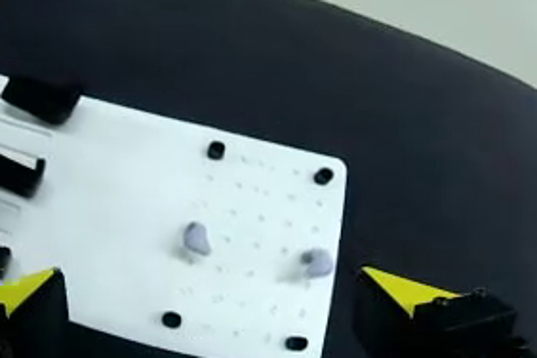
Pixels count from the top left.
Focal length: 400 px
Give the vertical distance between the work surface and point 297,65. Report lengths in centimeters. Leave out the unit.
0.0
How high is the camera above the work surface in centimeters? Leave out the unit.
26.5
